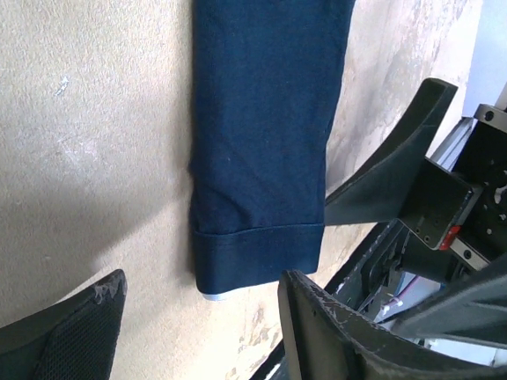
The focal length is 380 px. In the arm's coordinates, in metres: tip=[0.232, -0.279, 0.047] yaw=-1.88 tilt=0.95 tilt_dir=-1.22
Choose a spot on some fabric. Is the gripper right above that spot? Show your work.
Fabric: pixel (269, 43)
Going straight down, the gripper lands at: (147, 250)
Error right in the image ≈ 0.056 m
Error up in the image ≈ 0.091 m
Image right, in the arm's axes = (cos(yaw), sin(yaw)) = (cos(-1.88), sin(-1.88)) = (-0.304, -0.953)
Image up, in the arm's axes = (-sin(yaw), cos(yaw)) = (0.953, -0.304)
Move = error right × image right + error up × image up = 0.056 × (-0.304, -0.953) + 0.091 × (0.953, -0.304) = (0.070, -0.081) m
Target = tip + move = (0.232, -0.279) + (0.070, -0.081) = (0.302, -0.360) m
Length of the move = √(0.070² + (-0.081)²) = 0.107 m
Lined up (within 0.02 m)? 0.107 ≥ 0.02, so no
